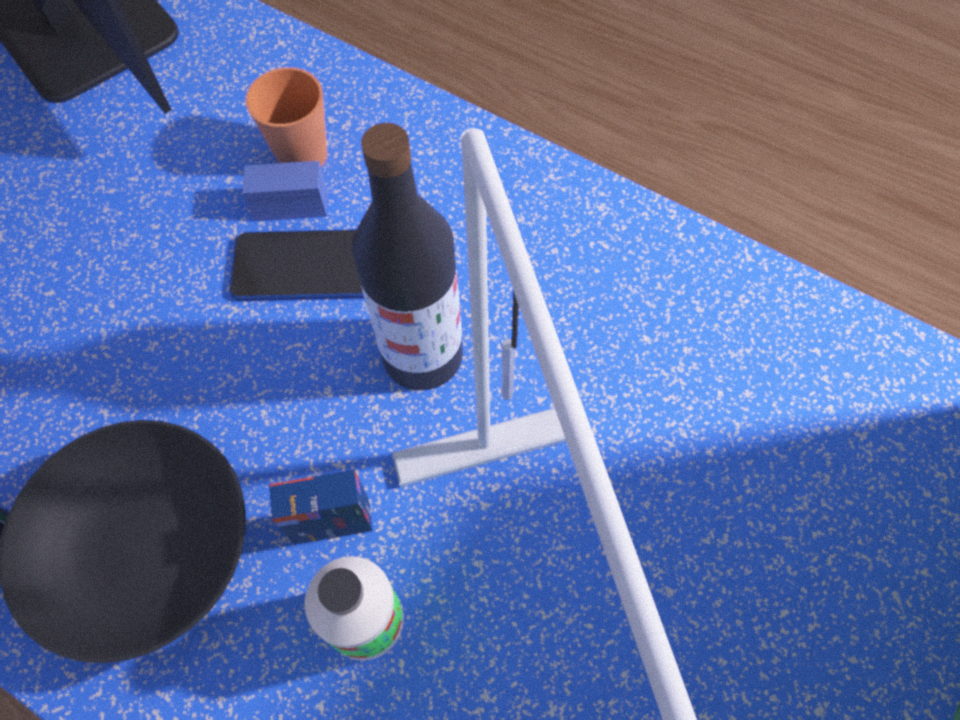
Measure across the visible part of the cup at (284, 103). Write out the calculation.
Real size ~ 9.0 cm
Edges: (282, 68), (289, 162)
Size in pixels = sqrt((289 - 282)**2 + (162 - 68)**2) = 94 px
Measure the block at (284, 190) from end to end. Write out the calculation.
Real size ~ 8.0 cm
Edges: (242, 193), (326, 188)
Size in pixels = sqrt((326 - 242)**2 + (193 - 188)**2) = 84 px
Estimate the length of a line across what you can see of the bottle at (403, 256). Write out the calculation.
Real size ~ 7.2 cm
Edges: (357, 269), (453, 243)
Size in pixels = sqrt((453 - 357)**2 + (269 - 243)**2) = 99 px
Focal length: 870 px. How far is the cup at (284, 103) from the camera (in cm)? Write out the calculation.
Depth = focal length * real size / size in pixels = 870 * 9.0 / 94 = 83.3 cm
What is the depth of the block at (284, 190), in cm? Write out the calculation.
Depth = focal length * real size / size in pixels = 870 * 8.0 / 84 = 82.9 cm
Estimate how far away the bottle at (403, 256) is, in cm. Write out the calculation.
Depth = focal length * real size / size in pixels = 870 * 7.2 / 99 = 63.3 cm
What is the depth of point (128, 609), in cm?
70.8
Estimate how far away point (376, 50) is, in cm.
205.6
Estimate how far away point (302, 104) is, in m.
0.883
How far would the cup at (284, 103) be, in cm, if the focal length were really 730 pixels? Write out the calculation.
Depth = focal length * real size / size in pixels = 730 * 9.0 / 94 = 69.9 cm
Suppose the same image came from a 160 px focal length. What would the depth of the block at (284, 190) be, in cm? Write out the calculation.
Depth = focal length * real size / size in pixels = 160 * 8.0 / 84 = 15.2 cm
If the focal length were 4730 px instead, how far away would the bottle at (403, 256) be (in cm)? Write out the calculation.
Depth = focal length * real size / size in pixels = 4730 * 7.2 / 99 = 344.0 cm
